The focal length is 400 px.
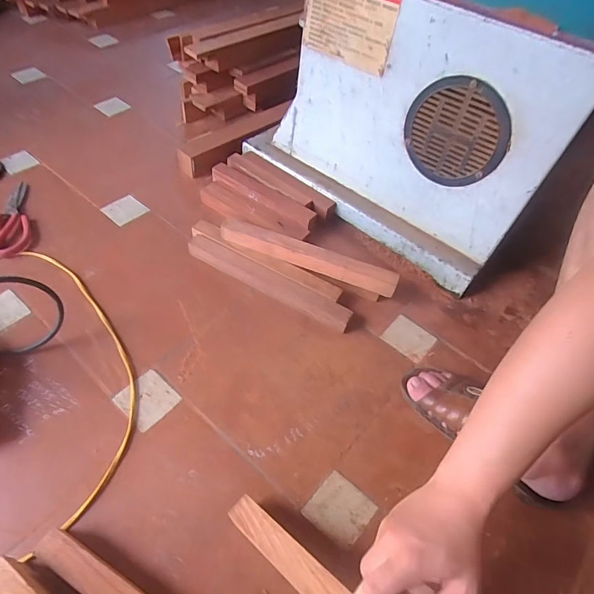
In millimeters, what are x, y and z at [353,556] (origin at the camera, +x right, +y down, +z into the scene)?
(71, 324, 484)

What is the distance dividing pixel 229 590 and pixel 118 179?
32.99 inches

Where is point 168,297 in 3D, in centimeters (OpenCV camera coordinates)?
(-23.3, 0.2, 70.8)

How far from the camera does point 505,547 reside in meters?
0.516

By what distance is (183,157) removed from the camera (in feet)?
3.003

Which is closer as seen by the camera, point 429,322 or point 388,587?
point 388,587

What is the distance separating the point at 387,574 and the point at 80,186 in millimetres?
938

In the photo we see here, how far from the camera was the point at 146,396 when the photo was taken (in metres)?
0.586

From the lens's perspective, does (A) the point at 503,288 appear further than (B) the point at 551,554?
Yes

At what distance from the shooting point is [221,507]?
50.4cm

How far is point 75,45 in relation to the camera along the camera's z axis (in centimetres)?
133.2

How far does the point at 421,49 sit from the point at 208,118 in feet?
2.190

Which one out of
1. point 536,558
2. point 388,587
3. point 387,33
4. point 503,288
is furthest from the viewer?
point 503,288

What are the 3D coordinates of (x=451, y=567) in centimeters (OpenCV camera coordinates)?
(13.0, 22.8, 33.2)

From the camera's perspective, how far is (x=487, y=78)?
59.7cm

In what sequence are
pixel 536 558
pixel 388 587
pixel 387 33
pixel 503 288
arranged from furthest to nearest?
pixel 503 288
pixel 387 33
pixel 536 558
pixel 388 587

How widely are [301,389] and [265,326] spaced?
0.138 metres

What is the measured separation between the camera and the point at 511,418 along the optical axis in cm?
35.8

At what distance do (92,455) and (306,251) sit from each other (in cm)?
47.2

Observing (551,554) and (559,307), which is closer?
(559,307)

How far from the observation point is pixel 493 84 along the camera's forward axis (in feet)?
1.962

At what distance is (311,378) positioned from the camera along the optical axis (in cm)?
63.6

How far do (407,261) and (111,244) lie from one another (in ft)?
1.945
